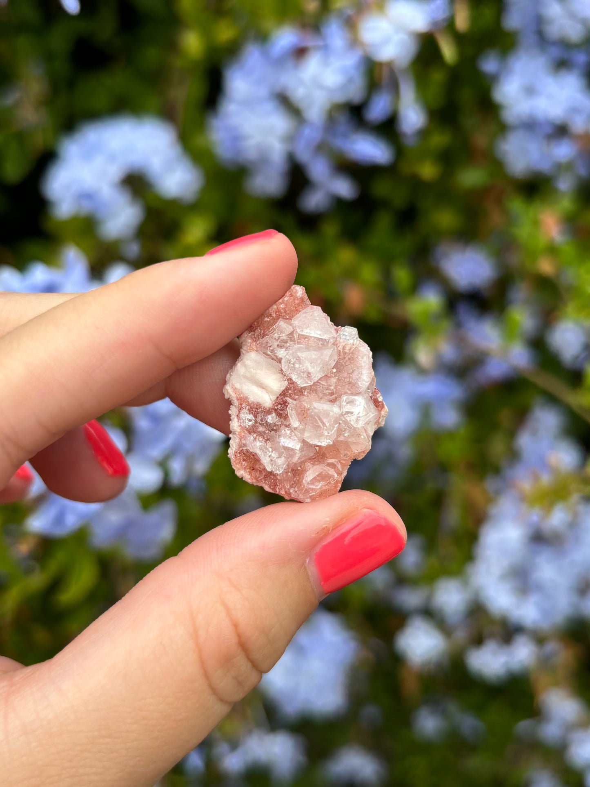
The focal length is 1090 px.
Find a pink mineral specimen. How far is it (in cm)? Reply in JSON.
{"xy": [300, 400], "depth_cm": 15.9}
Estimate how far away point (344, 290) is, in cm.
22.9
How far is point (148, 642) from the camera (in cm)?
14.2
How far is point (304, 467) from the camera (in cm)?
15.9
